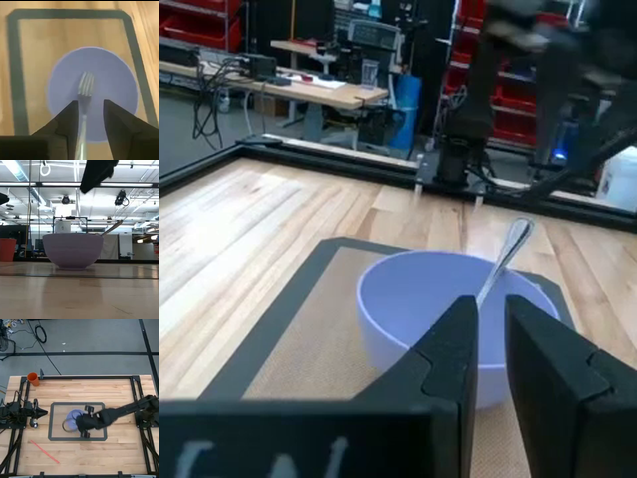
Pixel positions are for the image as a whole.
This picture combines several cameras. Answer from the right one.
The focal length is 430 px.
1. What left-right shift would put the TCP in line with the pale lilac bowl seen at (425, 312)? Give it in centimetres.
3.7 cm to the left, more or less.
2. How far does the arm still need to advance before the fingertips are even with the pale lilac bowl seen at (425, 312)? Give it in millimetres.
Around 234 mm to go.
